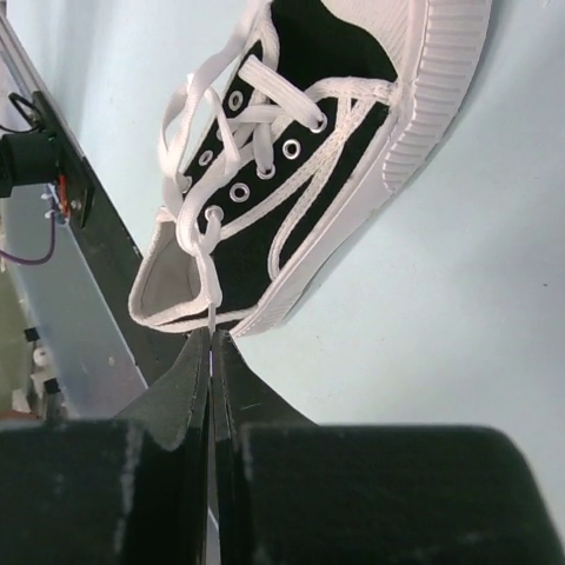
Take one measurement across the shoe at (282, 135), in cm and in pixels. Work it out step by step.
Real span ~ 10.2 cm
Opposite edges: (201, 67), (373, 211)
Span in pixels = sqrt((373 - 201)**2 + (211 - 67)**2) = 224 px
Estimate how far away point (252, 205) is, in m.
0.210
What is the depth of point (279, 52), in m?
0.199
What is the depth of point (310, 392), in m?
0.299
